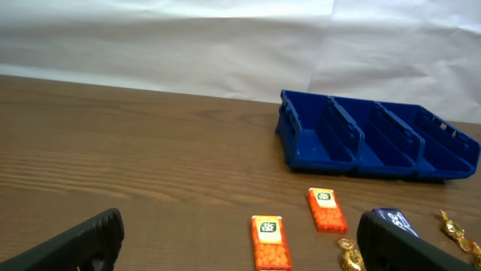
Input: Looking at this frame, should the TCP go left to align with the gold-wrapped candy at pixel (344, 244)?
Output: nope
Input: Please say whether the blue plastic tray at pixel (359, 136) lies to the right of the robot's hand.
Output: yep
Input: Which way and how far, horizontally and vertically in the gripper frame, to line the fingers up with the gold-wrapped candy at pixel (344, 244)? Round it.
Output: The alignment correction needed for the gold-wrapped candy at pixel (344, 244) in gripper coordinates is 12 cm right and 17 cm down.
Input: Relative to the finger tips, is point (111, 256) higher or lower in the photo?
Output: Point (111, 256) is lower in the photo.
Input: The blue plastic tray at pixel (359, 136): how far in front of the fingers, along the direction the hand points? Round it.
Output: Around 27 cm forward.
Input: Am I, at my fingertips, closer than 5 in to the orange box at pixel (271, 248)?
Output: nope
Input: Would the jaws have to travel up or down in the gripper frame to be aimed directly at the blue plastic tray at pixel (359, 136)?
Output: In gripper coordinates, the vertical direction toward the blue plastic tray at pixel (359, 136) is down.
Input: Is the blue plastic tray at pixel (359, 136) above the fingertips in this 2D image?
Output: Yep.
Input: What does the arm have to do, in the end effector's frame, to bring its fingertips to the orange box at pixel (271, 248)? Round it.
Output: Measured from the fingertips in the gripper frame, the orange box at pixel (271, 248) lies 3 cm right, 15 cm down and 11 cm forward.
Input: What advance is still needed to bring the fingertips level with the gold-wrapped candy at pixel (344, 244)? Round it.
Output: The gold-wrapped candy at pixel (344, 244) is 14 cm ahead.
